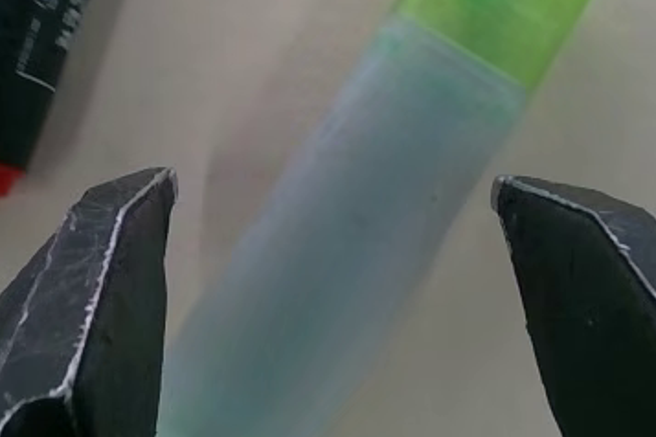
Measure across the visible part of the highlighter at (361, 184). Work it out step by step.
True span ≈ 2.6 cm
Edges: (303, 146), (443, 237)
Span in the image = √((443 − 303)² + (237 − 146)²) = 167 px
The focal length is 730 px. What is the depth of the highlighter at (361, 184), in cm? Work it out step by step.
Depth = focal length × true span / span in the image = 730 × 2.6 / 167 = 11.4 cm
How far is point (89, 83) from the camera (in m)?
0.13
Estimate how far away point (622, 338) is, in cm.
7.0
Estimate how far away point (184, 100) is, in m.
0.13
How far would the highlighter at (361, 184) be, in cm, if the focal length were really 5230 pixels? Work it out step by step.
Depth = focal length × true span / span in the image = 5230 × 2.6 / 167 = 81.4 cm
